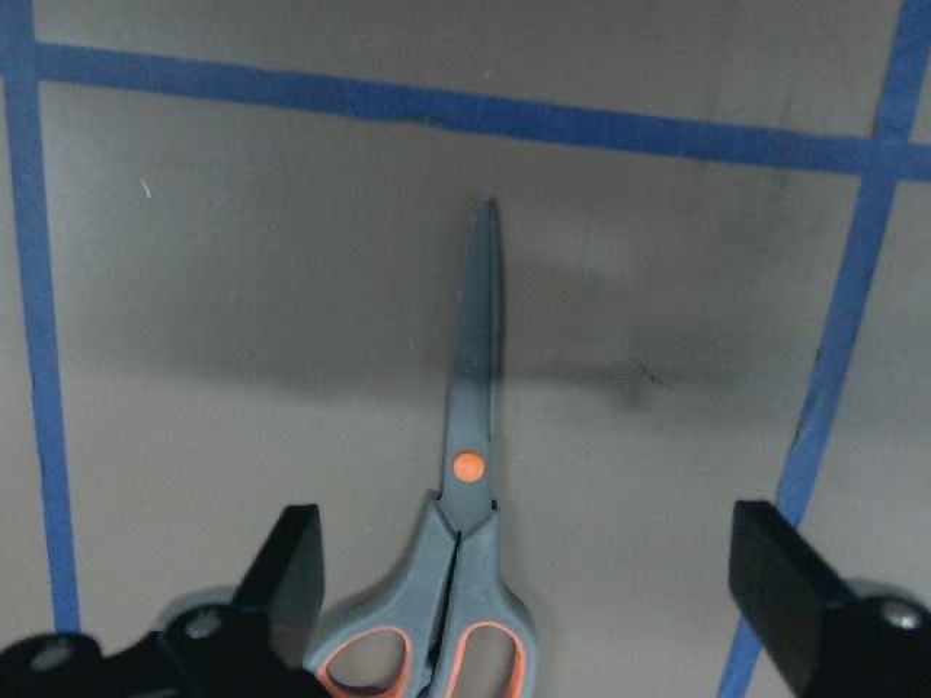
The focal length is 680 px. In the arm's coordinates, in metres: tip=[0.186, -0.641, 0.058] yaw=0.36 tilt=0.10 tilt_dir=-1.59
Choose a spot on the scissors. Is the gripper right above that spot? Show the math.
Scissors: at (447, 592)
Where the gripper would land: (524, 422)
Error right in the image ≈ -0.025 m
Error up in the image ≈ -0.059 m
Image right, in the arm's axes = (cos(yaw), sin(yaw)) = (cos(0.36), sin(0.36)) = (0.936, 0.352)
Image up, in the arm's axes = (-sin(yaw), cos(yaw)) = (-0.352, 0.936)
Move = error right × image right + error up × image up = -0.025 × (0.936, 0.352) + (-0.059) × (-0.352, 0.936) = (-0.003, -0.064) m
Target = tip + move = (0.186, -0.641) + (-0.003, -0.064) = (0.183, -0.705) m
Length of the move = √((-0.003)² + (-0.064)²) = 0.064 m
Lined up (within 0.02 m)? 0.064 ≥ 0.02, so no
